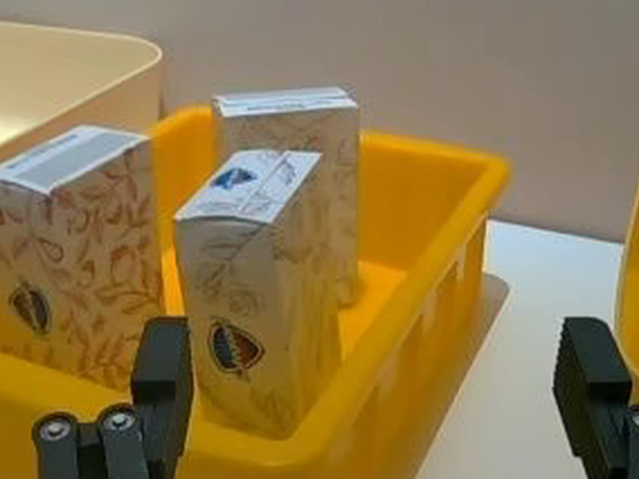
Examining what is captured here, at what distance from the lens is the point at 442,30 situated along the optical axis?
0.497m

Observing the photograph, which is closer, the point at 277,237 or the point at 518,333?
the point at 277,237

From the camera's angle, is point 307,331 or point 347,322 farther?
point 347,322

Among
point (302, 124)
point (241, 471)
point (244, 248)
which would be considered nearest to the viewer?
point (241, 471)

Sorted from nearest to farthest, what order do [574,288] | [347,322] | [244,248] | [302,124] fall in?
[244,248], [302,124], [347,322], [574,288]

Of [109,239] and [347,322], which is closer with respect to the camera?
[109,239]

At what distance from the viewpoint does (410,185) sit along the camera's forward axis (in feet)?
1.436

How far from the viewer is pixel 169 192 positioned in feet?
1.515

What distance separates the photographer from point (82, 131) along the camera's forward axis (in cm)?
35.1

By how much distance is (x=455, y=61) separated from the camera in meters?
0.502

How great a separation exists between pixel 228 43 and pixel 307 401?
305 mm

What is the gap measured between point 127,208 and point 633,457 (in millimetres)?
236

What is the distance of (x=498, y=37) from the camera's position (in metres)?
0.486

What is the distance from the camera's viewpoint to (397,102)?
527mm

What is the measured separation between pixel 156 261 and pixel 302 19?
22.3 centimetres

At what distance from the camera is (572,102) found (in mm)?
486

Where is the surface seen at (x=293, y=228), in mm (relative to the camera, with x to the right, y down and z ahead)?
(-9, -4, 296)

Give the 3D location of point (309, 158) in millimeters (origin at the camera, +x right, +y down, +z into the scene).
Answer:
(-4, -30, 323)

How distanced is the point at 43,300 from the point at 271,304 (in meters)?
0.089

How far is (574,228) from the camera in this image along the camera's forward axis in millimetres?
514

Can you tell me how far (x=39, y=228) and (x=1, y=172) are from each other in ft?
0.091

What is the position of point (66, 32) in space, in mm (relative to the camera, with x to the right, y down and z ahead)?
(-171, -140, 588)

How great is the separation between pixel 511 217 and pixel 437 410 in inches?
7.51
